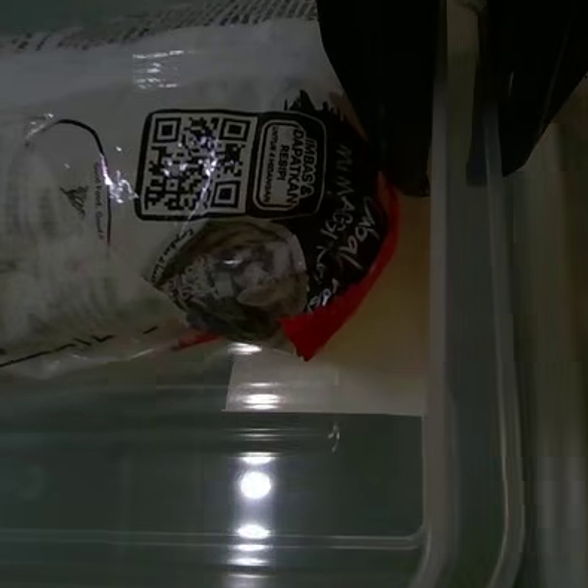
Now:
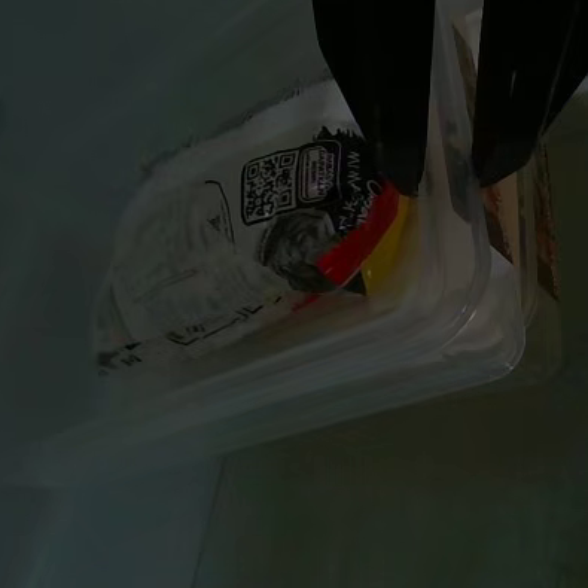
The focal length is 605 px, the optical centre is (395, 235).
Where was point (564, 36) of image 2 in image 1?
on the gripper
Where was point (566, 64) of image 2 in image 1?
on the gripper
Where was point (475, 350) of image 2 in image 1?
moved
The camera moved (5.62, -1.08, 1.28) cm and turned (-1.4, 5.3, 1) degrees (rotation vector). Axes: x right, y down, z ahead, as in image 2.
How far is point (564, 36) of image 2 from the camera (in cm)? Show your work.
Match in image 1: it moves with the camera, so can't triangulate
Estimated depth: about 7.0 cm
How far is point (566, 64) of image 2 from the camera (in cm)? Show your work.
Match in image 1: it moves with the camera, so can't triangulate
Estimated depth: about 7.4 cm
